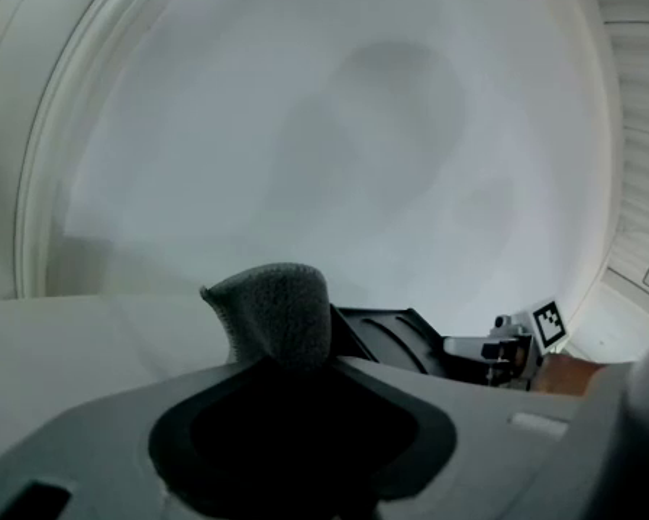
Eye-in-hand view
The extra depth of the surface at column 465, row 107 over the surface at column 200, row 149 is 0.070 meters.
Between the box at column 393, row 332 and the cloth at column 274, row 313, the one lying at greater depth is the box.
Of the surface at column 461, row 118 and the surface at column 306, row 74, the one in front from the camera's view is the surface at column 306, row 74.
